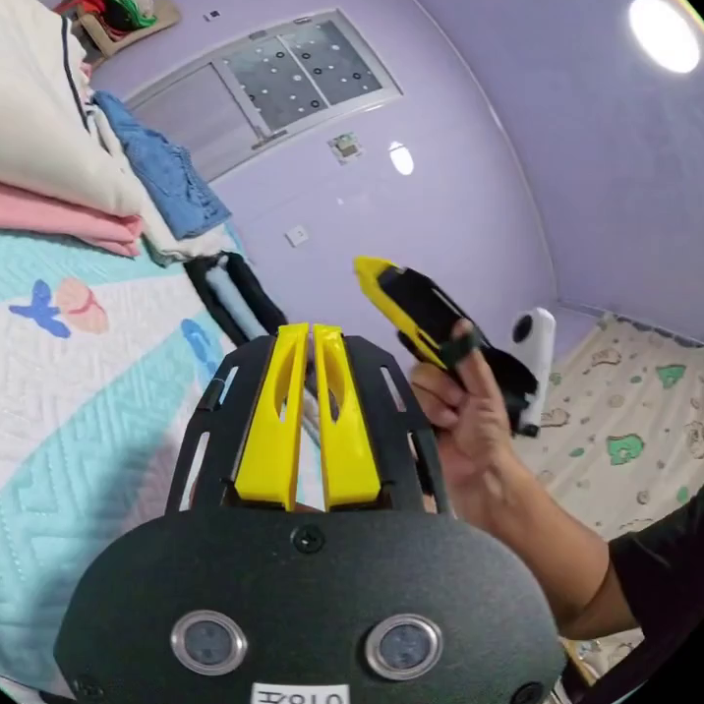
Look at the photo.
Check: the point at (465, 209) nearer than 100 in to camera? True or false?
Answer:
true
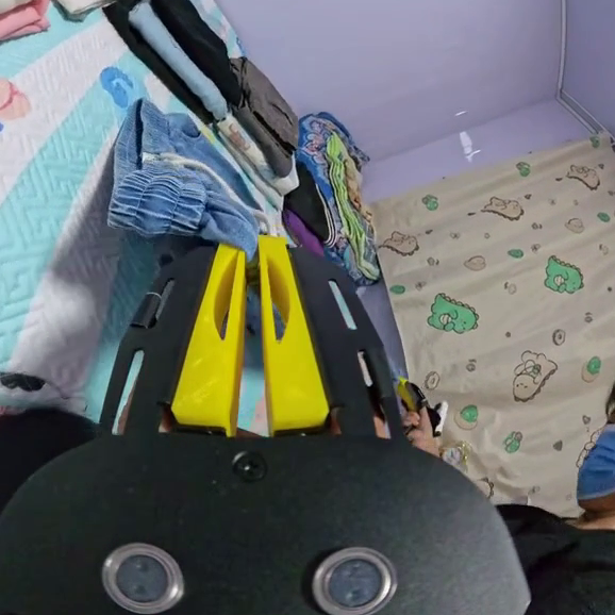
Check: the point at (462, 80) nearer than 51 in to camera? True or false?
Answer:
false
